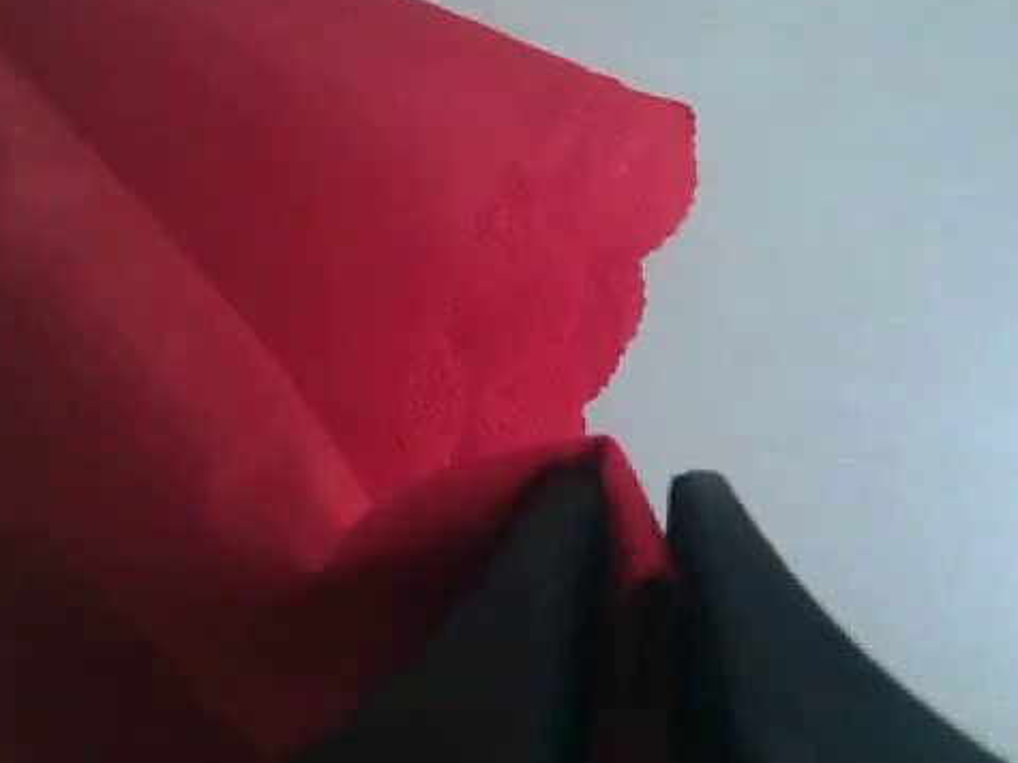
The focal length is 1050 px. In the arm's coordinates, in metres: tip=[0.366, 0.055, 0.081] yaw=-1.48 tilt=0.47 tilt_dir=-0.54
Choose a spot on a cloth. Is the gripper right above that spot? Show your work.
Cloth: at (268, 256)
Going straight down, the gripper lands at: (499, 440)
Gap right in the image ≈ -0.043 m
Gap up in the image ≈ 0.034 m
Image right, in the arm's axes = (cos(yaw), sin(yaw)) = (cos(-1.48), sin(-1.48)) = (0.091, -0.996)
Image up, in the arm's axes = (-sin(yaw), cos(yaw)) = (0.996, 0.091)
Move = gap right × image right + gap up × image up = -0.043 × (0.091, -0.996) + 0.034 × (0.996, 0.091) = (0.030, 0.046) m
Goal = tip + move = (0.366, 0.055) + (0.030, 0.046) = (0.396, 0.101) m
Distance to move = √(0.030² + 0.046²) = 0.055 m
Lined up (within 0.02 m)? 0.055 ≥ 0.02, so no
